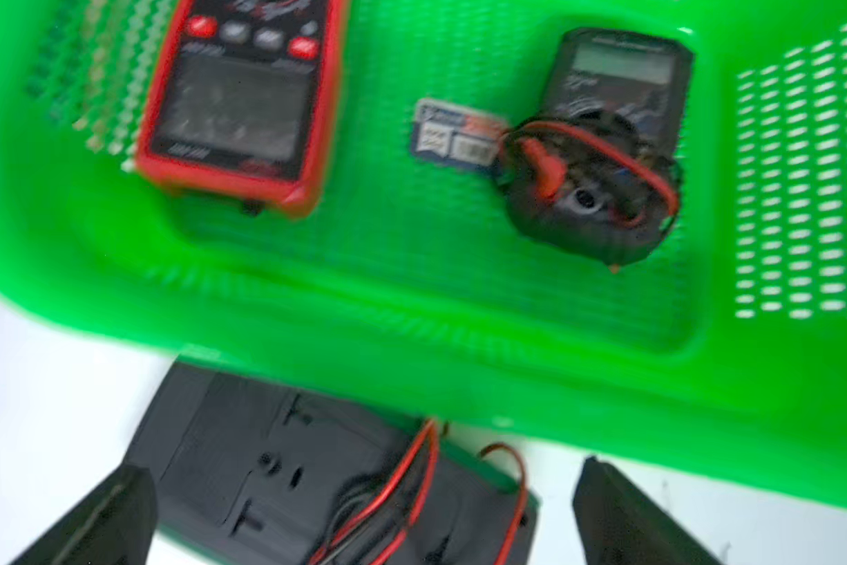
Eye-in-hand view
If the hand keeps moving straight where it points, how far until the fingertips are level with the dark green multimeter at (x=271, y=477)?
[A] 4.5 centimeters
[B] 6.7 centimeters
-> B
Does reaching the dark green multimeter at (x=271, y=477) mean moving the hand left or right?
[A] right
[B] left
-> B
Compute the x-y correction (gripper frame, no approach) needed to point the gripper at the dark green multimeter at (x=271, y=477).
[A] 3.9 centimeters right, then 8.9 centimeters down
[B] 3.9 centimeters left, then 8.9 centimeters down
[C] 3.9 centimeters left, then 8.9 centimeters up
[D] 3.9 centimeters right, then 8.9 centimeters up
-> B
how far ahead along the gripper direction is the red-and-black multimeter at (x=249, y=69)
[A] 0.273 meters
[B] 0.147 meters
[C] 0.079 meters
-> B
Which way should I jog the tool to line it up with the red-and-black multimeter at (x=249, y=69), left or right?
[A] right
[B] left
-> B
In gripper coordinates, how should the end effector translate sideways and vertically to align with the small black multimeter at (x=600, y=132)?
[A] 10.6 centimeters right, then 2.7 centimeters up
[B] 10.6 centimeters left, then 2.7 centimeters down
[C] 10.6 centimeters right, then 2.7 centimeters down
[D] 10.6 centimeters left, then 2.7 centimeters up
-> A
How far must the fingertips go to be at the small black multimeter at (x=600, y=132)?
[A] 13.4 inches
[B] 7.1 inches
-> B
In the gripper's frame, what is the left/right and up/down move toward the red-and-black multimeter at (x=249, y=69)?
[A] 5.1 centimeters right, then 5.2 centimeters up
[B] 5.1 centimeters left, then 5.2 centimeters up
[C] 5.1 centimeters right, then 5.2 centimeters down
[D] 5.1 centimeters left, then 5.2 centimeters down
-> B
